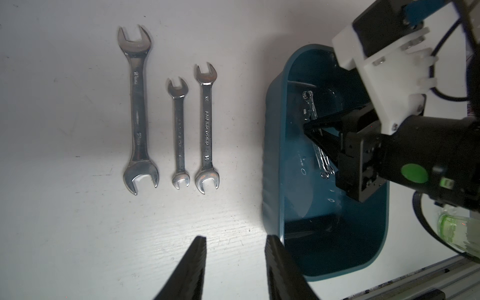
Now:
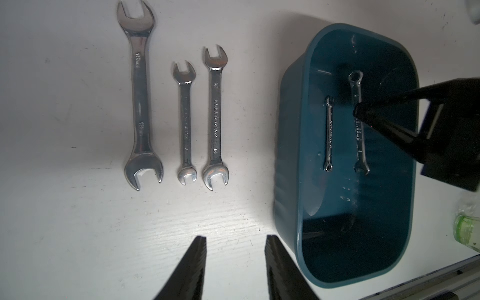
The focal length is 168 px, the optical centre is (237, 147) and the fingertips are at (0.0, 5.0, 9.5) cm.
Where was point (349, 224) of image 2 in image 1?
[334, 224]
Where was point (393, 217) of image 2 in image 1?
[372, 216]
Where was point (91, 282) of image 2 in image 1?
[91, 281]
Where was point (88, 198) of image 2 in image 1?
[90, 202]
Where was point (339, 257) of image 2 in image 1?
[324, 254]
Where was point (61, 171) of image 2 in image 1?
[65, 178]
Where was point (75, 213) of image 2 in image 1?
[77, 216]
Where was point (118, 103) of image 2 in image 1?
[118, 116]
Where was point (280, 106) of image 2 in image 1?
[265, 116]
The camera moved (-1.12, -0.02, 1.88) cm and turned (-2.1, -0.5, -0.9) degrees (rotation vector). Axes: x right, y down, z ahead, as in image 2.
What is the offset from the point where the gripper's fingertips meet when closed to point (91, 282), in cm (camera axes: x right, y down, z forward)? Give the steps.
Match in image 1: (91, 281)
Lens distortion: small
Without the rotation = (91, 281) rotated by (2.1, 0.5, 0.9) degrees = (96, 268)
Shift in y = 268 − 282 = -14 px
Pixels from centre = 268 − 147 = 121 px
Depth = (focal length × move down − pixels from centre × move ahead) ÷ shift = (168 × (-0.02) − 121 × 1.88) ÷ (-14) = (-3.36 − 227.48) ÷ (-14) = -230.84 ÷ (-14) = 16.5 cm
Right of the camera ≈ -14.4 cm
Down from the camera ≈ 12.5 cm
Offset = (right, down, depth) − fingertips = (-14.4, 12.5, 16.5) − (0.0, 5.0, 9.5) = (-14.4, 7.5, 7.0) cm
Between the fingers? no
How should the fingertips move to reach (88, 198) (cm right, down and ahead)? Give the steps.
Match in image 1: (90, 202)
Lens distortion: small
Without the rotation = (90, 202) rotated by (2.1, 0.5, 0.9) degrees = (93, 193)
Shift in x = 93 − 88 = 5 px, too small to triangulate
Depth ≈ 15.9 cm
Right of the camera ≈ -14.1 cm
Down from the camera ≈ 4.6 cm
Offset = (right, down, depth) − fingertips = (-14.1, 4.6, 15.9) − (0.0, 5.0, 9.5) = (-14.1, -0.4, 6.4) cm
Between the fingers? no
